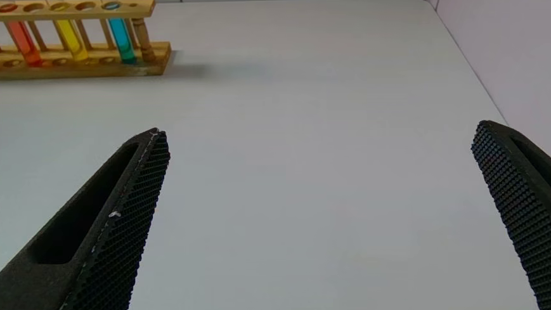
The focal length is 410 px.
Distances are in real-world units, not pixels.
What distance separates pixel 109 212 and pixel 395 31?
0.631 metres

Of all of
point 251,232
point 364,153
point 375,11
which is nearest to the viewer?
point 251,232

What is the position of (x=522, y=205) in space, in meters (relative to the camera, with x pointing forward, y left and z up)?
(0.099, -0.061, -0.012)

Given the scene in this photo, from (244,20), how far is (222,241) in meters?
0.457

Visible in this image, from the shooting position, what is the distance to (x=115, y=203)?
0.089 meters

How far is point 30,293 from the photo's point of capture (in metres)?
0.062

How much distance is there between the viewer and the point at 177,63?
563 mm

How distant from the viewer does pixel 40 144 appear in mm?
411

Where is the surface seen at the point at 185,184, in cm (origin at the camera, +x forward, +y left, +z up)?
(36.8, 7.9, -2.6)

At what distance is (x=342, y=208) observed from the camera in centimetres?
35.0

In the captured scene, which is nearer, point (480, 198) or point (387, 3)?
point (480, 198)

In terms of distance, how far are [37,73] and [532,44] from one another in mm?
571

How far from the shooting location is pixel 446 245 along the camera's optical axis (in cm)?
32.1

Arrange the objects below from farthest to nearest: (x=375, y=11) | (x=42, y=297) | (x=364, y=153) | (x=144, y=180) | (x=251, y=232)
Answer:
1. (x=375, y=11)
2. (x=364, y=153)
3. (x=251, y=232)
4. (x=144, y=180)
5. (x=42, y=297)

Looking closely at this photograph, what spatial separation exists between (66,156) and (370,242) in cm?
28.9

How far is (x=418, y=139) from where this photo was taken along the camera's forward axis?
42.9cm

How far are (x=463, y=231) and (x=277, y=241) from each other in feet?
0.504

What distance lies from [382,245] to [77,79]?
1.387 feet

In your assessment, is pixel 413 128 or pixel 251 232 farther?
pixel 413 128

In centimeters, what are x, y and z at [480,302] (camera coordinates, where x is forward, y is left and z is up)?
(28.1, -14.3, -10.2)

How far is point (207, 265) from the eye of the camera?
292mm

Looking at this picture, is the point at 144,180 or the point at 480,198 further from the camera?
the point at 480,198

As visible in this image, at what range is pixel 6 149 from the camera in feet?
1.310
